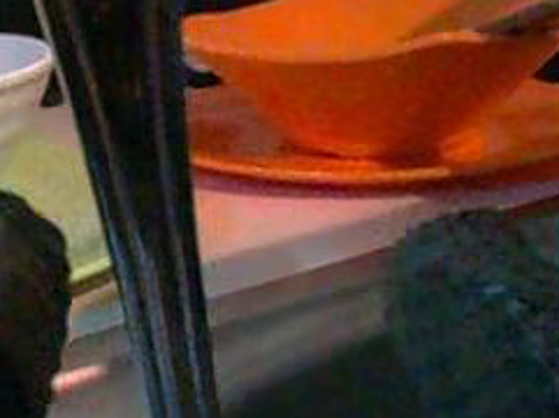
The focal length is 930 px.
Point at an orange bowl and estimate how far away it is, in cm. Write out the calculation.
Position in the image: (330, 77)
Edge pixels: (208, 69), (528, 77)
Apparent size = sqrt((528 - 208)^2 + (77 - 69)^2) = 320 px
Physical size ≈ 13.2 cm
Depth = focal length * physical size / apparent size = 930 * 13.2 / 320 = 38.4 cm
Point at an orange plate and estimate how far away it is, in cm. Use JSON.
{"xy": [546, 121], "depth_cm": 40.0}
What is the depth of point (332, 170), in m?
0.39
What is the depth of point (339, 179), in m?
0.38
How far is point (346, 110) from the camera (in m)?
0.38
